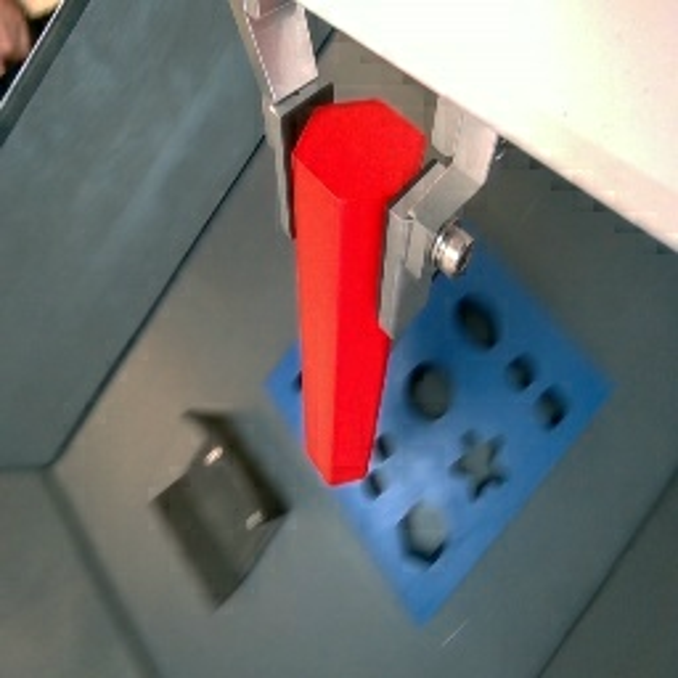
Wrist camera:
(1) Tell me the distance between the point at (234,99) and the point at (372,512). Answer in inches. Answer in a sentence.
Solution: I'd say 15.6 inches.
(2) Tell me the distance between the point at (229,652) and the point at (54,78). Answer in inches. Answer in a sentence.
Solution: I'd say 20.2 inches.
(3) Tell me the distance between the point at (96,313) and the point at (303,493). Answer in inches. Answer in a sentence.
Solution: I'd say 12.3 inches.
